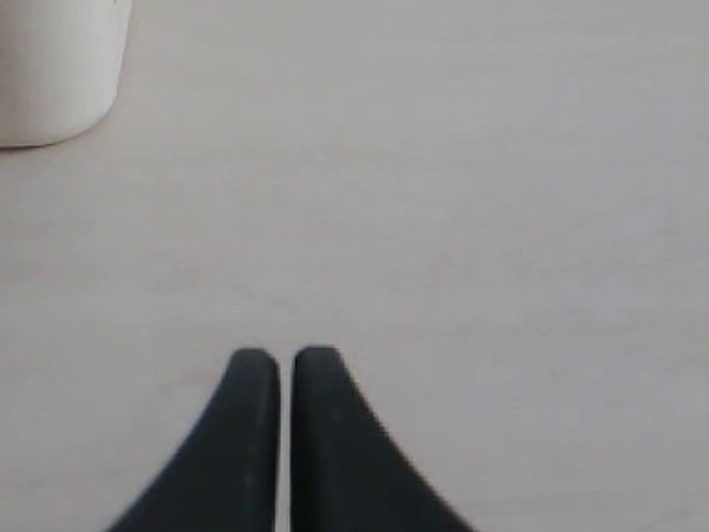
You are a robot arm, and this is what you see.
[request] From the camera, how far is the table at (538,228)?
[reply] 43.3 cm
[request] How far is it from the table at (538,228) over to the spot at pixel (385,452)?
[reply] 35.3 cm
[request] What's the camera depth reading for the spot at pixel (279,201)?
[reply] 44.0 cm
